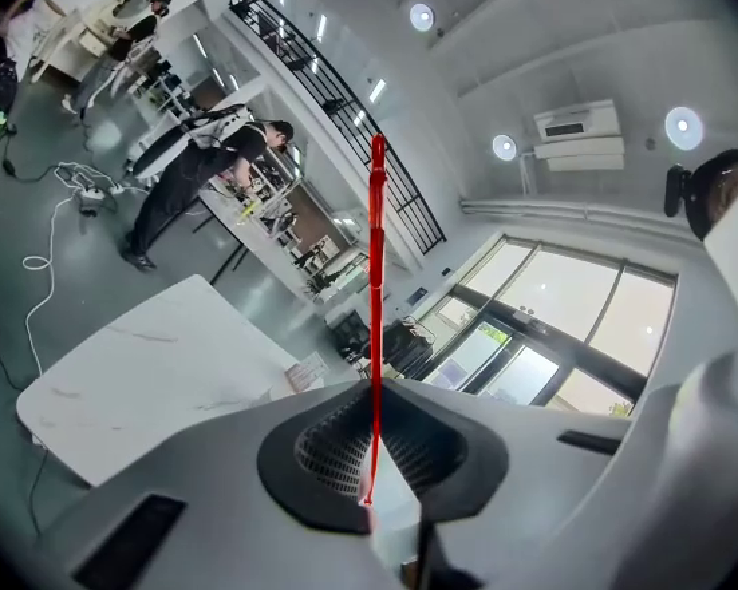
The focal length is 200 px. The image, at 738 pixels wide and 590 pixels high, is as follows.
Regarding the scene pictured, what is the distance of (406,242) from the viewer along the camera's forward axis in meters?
4.591

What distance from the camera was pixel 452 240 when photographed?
4.915 metres

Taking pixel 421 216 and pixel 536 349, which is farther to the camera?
pixel 421 216

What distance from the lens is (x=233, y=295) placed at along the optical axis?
222.2 cm

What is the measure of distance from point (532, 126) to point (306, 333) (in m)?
6.229

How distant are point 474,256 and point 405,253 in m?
1.594

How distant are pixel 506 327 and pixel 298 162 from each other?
6.968 m

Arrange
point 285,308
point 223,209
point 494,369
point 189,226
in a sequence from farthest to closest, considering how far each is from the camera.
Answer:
point 285,308, point 494,369, point 189,226, point 223,209

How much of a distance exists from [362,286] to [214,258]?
3.490 metres

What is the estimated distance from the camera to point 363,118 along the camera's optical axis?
3.582 meters

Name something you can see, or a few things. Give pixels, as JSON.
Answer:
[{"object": "stick", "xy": [377, 286]}]

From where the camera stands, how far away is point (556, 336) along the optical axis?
220.2 centimetres

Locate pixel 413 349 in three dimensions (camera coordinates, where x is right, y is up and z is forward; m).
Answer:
(0.695, -0.875, 3.128)

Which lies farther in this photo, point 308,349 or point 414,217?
point 414,217

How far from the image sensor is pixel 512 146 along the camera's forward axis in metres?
2.799

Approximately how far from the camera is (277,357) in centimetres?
77.4

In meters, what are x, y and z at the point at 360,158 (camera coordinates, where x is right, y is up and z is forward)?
(-0.182, 2.956, 3.840)

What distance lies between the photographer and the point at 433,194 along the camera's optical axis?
472.5 centimetres
